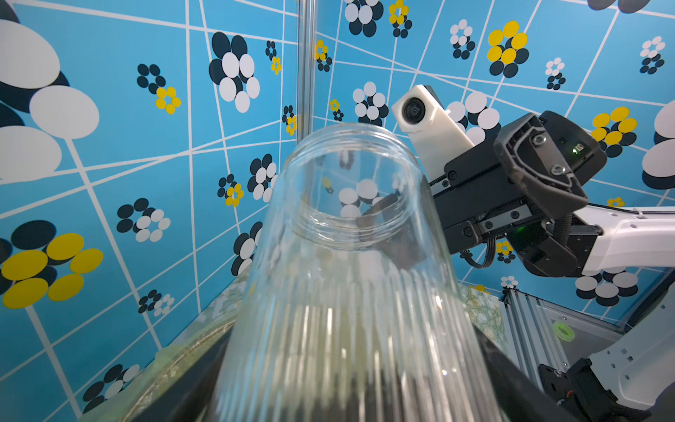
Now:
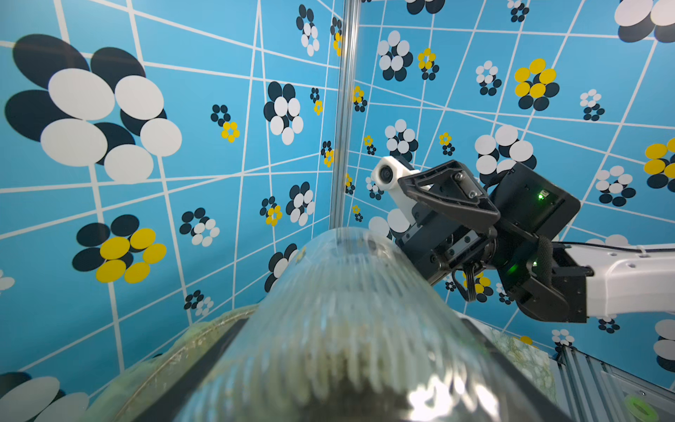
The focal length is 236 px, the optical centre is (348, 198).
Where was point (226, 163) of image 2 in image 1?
[167, 140]
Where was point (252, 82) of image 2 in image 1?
[190, 33]
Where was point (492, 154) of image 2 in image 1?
[461, 121]
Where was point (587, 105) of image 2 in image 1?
[551, 74]
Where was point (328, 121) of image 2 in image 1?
[288, 83]
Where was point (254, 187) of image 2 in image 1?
[207, 167]
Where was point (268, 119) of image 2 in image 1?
[216, 82]
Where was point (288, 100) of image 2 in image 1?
[239, 57]
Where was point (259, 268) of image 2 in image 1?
[224, 253]
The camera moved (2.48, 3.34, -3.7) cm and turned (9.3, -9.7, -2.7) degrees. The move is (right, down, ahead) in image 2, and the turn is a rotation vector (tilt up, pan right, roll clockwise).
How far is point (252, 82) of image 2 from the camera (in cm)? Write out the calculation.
Match in image 1: (190, 33)
Lens distortion: small, but non-square pixels can throw off triangulation
Estimated depth ≈ 47.8 cm
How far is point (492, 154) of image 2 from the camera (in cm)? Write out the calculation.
Match in image 1: (461, 121)
Lens distortion: small
Corrected for the turn = (461, 121) rotated by (-9.3, 9.7, 2.7) degrees = (512, 163)
Disparity in x = 512 - 492 = 20 px
Pixels from centre = 512 - 348 = 164 px
Depth = (focal length × move right - pixels from centre × move ahead) / disparity = (236 × 2.48 - 164 × (-3.7)) / 20 = (585.28 - (-606.8)) / 20 = 1192.08 / 20 = 59.6 cm
